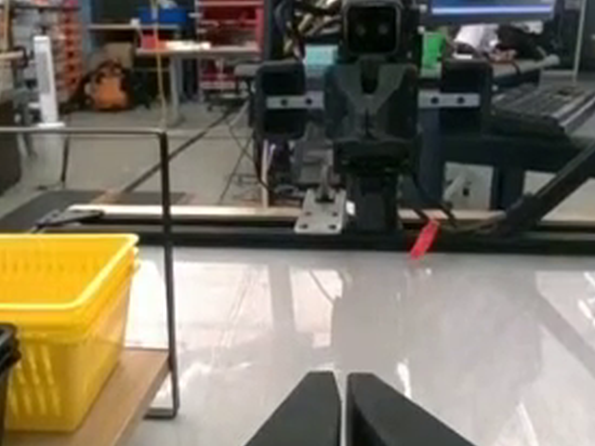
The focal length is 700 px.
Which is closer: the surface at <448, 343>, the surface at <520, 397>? the surface at <520, 397>
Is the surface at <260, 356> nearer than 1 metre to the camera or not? yep
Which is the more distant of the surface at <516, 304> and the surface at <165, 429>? the surface at <516, 304>
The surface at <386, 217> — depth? around 0.756 metres
